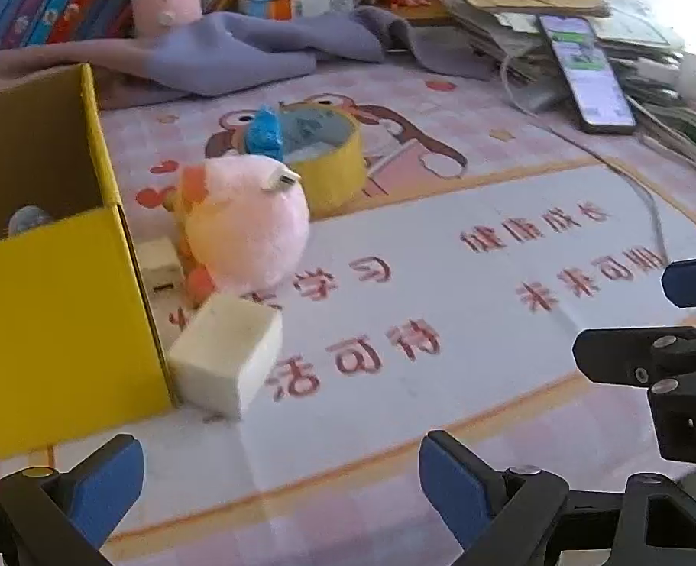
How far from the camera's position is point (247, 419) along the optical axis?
26.2cm

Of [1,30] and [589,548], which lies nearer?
[589,548]

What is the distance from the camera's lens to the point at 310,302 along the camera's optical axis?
328 millimetres

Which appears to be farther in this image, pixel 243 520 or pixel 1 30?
pixel 1 30

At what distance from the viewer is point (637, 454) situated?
251mm

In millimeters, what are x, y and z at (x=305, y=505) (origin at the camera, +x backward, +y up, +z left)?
(-228, -94, 17)

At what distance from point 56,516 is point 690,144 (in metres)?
0.61

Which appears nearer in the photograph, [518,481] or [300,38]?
[518,481]

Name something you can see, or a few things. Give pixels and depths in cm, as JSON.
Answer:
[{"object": "pink plush toy", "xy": [245, 229], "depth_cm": 29.5}, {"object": "cream block", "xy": [226, 363], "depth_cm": 25.2}, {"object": "smaller cream cube", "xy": [161, 263], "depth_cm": 31.4}, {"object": "worktop", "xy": [436, 206], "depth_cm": 41.2}, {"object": "yellow tape roll", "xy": [329, 160], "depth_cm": 37.1}]

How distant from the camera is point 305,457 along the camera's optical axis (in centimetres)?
24.7

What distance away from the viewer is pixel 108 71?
1.765ft

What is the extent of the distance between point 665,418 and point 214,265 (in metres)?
0.24

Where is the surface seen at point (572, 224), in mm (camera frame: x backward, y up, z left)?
(-400, 44, -168)

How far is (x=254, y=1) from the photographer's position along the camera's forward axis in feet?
2.10

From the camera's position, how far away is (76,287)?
19.9 centimetres

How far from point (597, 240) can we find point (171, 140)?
374mm

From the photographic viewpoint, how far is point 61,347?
0.21 metres

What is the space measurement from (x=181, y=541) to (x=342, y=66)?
582mm
